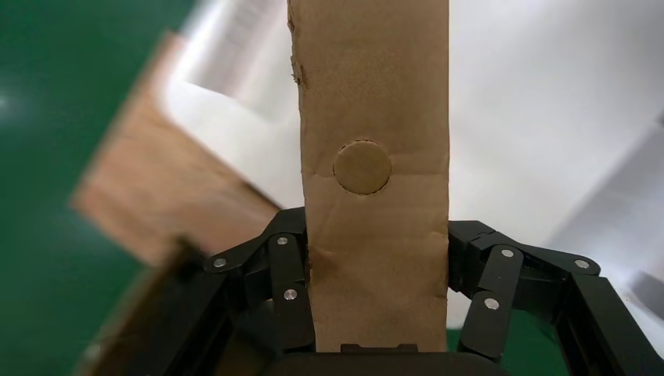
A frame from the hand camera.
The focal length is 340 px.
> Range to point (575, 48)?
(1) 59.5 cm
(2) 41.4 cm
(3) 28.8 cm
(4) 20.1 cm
2
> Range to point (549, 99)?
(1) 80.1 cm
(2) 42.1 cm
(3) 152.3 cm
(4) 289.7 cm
2
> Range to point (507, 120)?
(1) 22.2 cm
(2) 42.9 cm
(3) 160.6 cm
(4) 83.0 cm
2
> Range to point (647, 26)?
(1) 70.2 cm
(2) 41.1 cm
2
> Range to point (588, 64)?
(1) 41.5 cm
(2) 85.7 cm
1
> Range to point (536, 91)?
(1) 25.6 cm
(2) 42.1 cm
2
